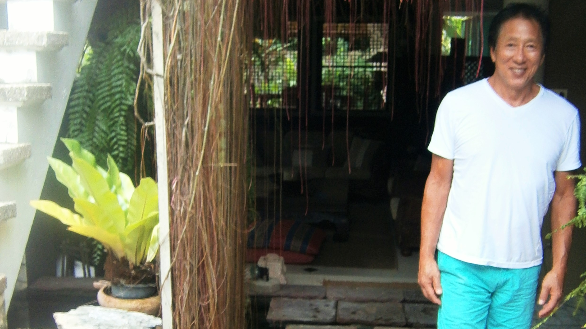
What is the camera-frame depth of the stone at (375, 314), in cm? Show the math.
Opposite edges: (336, 313), (404, 313)
Physical size across the view ≈ 42.6 cm
Apparent size = 404 - 336 = 68 px
Focal length ≈ 760 px
Depth = focal length × physical size / apparent size = 760 × 42.6 / 68 = 476.1 cm
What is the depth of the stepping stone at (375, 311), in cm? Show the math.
Opposite edges: (336, 312), (405, 313)
Physical size across the view ≈ 42.6 cm
Apparent size = √((405 - 336)² + (313 - 312)²) = 69 px
Depth = focal length × physical size / apparent size = 760 × 42.6 / 69 = 469.2 cm
